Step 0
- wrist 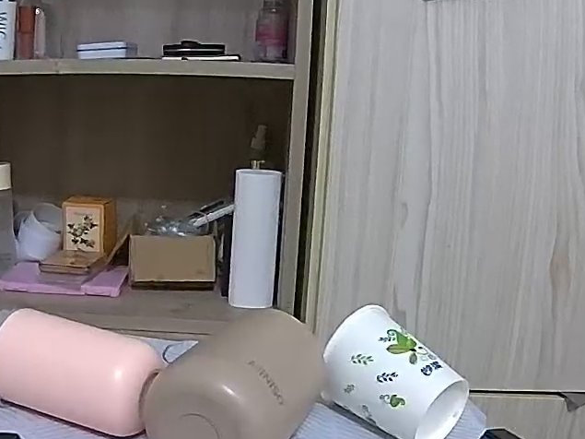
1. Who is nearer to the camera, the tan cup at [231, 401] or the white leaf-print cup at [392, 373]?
the tan cup
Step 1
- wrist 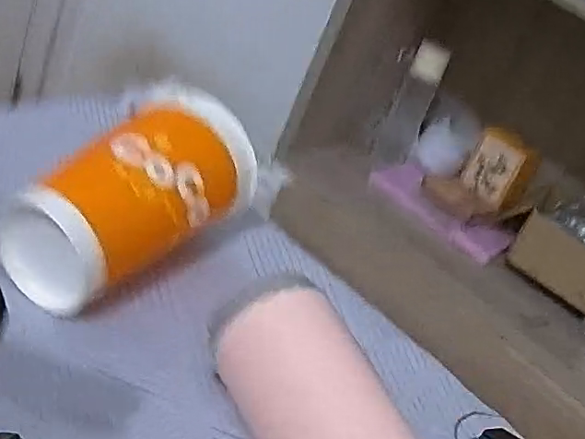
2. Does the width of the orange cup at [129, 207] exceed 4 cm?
yes
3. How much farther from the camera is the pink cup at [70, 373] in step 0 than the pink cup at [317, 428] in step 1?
12.7 cm
